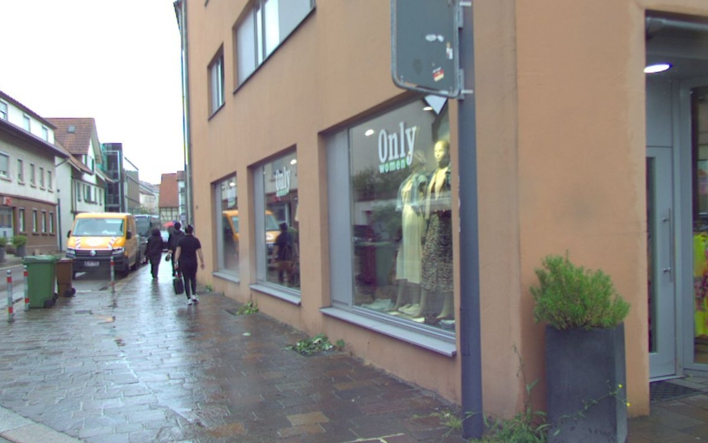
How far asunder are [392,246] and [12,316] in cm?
703

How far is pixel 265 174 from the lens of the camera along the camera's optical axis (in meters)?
10.5

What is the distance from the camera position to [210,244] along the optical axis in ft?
48.5

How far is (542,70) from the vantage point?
4139mm

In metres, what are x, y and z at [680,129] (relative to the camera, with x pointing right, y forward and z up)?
(2.93, 5.65, 0.80)

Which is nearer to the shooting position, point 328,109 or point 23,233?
point 328,109

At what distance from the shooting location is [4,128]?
28.2m

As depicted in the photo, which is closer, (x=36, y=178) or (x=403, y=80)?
(x=403, y=80)

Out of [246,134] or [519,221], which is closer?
[519,221]

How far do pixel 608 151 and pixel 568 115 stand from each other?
432 millimetres

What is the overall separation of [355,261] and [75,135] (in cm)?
4925

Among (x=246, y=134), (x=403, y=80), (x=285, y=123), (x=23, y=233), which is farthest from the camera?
(x=23, y=233)

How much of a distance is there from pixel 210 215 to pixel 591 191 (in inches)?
462

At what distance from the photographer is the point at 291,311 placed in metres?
8.81

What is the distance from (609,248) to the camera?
433cm

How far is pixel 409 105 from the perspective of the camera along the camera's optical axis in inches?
226

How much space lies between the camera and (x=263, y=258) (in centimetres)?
1065

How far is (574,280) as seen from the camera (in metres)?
3.85

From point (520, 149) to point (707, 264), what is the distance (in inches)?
113

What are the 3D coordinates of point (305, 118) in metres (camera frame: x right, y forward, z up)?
(-0.66, 7.94, 1.35)

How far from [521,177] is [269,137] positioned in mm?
6157

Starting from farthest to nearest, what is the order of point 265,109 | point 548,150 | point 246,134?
point 246,134, point 265,109, point 548,150

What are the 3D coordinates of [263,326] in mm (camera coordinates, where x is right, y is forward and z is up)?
(-1499, 9540, -1674)
